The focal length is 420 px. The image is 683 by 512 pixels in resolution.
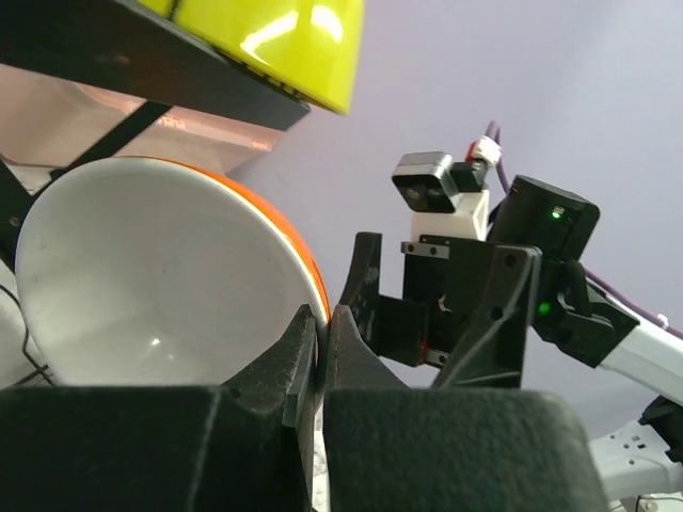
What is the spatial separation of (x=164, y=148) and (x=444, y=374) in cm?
41.1

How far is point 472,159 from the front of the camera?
292 mm

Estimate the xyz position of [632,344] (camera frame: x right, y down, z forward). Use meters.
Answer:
(0.255, 0.073, 0.367)

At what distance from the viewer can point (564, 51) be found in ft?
2.141

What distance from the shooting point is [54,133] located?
342 mm

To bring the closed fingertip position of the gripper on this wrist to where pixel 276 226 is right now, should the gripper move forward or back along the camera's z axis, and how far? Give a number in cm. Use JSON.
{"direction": "back", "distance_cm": 2.4}

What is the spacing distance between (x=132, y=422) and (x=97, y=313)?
153 mm

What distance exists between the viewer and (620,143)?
660mm

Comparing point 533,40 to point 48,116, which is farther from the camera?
point 533,40

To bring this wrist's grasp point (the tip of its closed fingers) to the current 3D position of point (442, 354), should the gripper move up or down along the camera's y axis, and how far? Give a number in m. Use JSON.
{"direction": "down", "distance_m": 0.050}

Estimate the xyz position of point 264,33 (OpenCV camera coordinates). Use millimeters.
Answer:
(-24, -69, 125)

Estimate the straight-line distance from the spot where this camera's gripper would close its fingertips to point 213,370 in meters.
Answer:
0.061

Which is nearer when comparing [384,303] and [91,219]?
[91,219]

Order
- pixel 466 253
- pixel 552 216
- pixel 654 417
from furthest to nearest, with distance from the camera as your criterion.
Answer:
1. pixel 654 417
2. pixel 552 216
3. pixel 466 253

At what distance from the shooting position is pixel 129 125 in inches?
10.73

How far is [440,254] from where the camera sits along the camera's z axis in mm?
303

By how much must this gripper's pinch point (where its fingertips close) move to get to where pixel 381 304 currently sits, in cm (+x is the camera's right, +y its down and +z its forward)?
(3.6, 1.6, 18.3)

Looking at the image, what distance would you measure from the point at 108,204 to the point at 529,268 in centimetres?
21.5

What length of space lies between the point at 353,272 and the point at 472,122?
19.52 inches

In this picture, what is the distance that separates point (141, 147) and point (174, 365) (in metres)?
0.348

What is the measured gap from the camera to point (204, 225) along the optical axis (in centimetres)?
14.9

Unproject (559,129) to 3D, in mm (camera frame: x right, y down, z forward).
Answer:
(349, -214, 675)

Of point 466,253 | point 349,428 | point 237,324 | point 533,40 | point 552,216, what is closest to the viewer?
point 349,428

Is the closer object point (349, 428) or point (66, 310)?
point (349, 428)

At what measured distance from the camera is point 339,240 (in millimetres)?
782

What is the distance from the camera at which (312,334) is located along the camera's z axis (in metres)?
0.114

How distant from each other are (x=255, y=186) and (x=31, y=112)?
0.470 metres
